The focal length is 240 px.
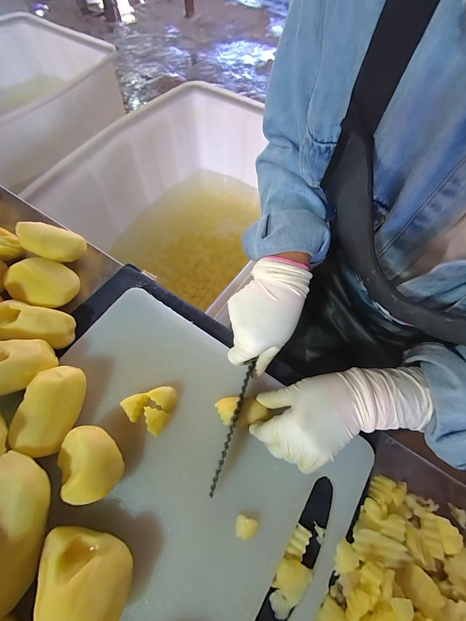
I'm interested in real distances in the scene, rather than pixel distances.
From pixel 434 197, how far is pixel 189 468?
341 millimetres

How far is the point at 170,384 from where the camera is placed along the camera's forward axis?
314 mm

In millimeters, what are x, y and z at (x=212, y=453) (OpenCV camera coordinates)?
(-23, 163, 279)

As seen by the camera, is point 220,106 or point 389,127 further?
point 220,106

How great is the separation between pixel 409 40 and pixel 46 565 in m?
0.451

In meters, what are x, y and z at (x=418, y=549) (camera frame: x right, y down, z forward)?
(0.193, 0.248, 0.254)

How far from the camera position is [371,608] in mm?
227

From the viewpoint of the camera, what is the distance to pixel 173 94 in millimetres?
889

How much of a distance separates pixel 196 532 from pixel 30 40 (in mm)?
1975

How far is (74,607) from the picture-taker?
0.621ft

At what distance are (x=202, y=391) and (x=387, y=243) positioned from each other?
0.258 m

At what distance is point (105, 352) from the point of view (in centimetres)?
32.3

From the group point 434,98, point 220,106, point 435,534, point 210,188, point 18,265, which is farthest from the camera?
point 210,188

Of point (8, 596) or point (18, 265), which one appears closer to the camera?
point (8, 596)

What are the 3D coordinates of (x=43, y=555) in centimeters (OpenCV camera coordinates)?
(-16.7, 21.6, 21.5)

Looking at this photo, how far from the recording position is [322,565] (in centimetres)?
24.8

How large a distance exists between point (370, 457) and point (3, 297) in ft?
1.767

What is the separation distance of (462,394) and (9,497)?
0.405 metres

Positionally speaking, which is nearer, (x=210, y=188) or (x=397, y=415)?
(x=397, y=415)

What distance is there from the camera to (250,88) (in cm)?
209.2

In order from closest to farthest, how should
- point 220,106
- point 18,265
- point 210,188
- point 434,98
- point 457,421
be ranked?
point 434,98, point 457,421, point 18,265, point 220,106, point 210,188

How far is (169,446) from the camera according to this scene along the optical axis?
289 millimetres

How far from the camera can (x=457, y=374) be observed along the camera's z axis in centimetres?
21.8
